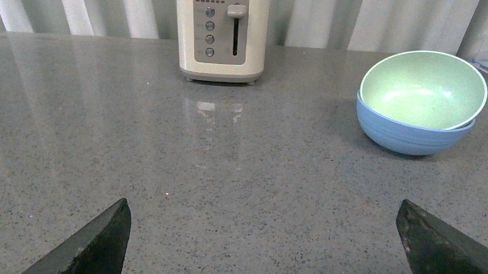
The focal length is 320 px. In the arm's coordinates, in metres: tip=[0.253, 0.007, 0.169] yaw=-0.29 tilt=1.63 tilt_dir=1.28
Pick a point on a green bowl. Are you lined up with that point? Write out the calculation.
Green bowl: pixel (429, 90)
Going straight down, the gripper lands: below the image
Offset right in the image ≈ 0.260 m
Offset up in the image ≈ 0.326 m
Image right, in the arm's axes = (cos(yaw), sin(yaw)) = (cos(-0.29), sin(-0.29)) = (0.958, -0.286)
Image up, in the arm's axes = (-sin(yaw), cos(yaw)) = (0.286, 0.958)
Move = offset right × image right + offset up × image up = 0.260 × (0.958, -0.286) + 0.326 × (0.286, 0.958) = (0.342, 0.238) m
Goal = tip + move = (0.253, 0.007) + (0.342, 0.238) = (0.595, 0.245) m
Length of the move = √(0.342² + 0.238²) = 0.417 m
Lined up (within 0.02 m)? 0.417 ≥ 0.02, so no
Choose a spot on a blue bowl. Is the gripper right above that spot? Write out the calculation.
Blue bowl: pixel (401, 138)
Going straight down, the gripper lands: below the image
Offset right in the image ≈ 0.186 m
Offset up in the image ≈ 0.238 m
Image right, in the arm's axes = (cos(yaw), sin(yaw)) = (cos(-0.29), sin(-0.29)) = (0.958, -0.286)
Image up, in the arm's axes = (-sin(yaw), cos(yaw)) = (0.286, 0.958)
Move = offset right × image right + offset up × image up = 0.186 × (0.958, -0.286) + 0.238 × (0.286, 0.958) = (0.246, 0.175) m
Goal = tip + move = (0.253, 0.007) + (0.246, 0.175) = (0.499, 0.182) m
Length of the move = √(0.246² + 0.175²) = 0.302 m
Lined up (within 0.02 m)? 0.302 ≥ 0.02, so no
